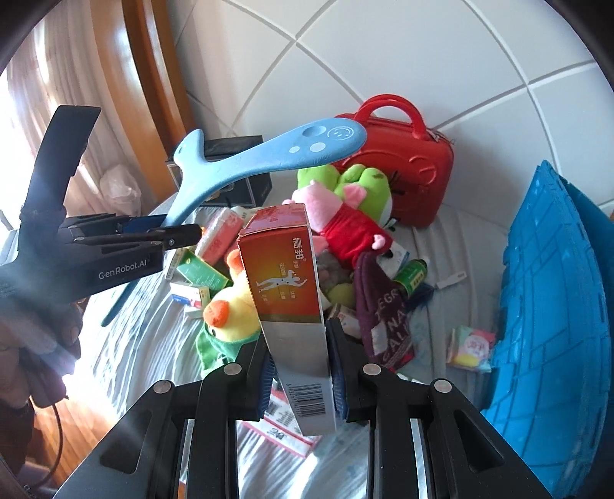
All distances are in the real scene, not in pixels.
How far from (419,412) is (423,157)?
1.549 ft

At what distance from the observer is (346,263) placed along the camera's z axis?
0.396 m

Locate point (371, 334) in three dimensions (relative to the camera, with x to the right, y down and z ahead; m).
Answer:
(0.089, 0.093, 0.290)

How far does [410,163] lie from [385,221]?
0.446 ft

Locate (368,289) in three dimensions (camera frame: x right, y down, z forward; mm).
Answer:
(85, 34, 294)

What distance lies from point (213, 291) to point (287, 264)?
15.24 inches

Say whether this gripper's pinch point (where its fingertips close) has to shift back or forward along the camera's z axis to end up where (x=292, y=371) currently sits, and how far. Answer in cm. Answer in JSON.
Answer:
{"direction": "back", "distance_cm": 3.0}

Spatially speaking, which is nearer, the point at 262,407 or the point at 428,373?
the point at 262,407

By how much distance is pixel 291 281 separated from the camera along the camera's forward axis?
0.080 metres

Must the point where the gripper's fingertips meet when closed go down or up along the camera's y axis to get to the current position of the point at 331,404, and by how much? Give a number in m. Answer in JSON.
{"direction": "down", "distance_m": 0.042}

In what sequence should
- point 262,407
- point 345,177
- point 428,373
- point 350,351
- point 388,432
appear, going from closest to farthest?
point 388,432 → point 262,407 → point 350,351 → point 428,373 → point 345,177

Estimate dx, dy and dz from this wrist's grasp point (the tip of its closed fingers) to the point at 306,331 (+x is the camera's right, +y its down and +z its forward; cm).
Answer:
(0.0, -1.0, -4.1)

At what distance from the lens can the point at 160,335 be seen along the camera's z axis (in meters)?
0.431

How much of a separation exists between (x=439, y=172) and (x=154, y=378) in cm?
72.5

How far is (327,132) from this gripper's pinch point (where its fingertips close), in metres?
0.123

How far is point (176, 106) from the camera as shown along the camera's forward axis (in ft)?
2.003

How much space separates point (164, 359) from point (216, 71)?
85.8cm

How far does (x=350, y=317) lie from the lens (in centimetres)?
34.8

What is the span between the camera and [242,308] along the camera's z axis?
1.086ft

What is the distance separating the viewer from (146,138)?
2.404ft

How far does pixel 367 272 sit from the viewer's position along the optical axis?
30.5 cm

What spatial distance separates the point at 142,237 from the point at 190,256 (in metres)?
0.384

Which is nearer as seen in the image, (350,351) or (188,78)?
(350,351)

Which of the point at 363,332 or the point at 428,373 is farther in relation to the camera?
the point at 428,373

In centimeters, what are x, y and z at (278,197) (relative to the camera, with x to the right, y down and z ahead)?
(-7.1, -19.2, 67.7)

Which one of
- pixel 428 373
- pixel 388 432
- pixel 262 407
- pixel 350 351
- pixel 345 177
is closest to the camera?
pixel 388 432

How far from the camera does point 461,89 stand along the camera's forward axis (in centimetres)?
34.8
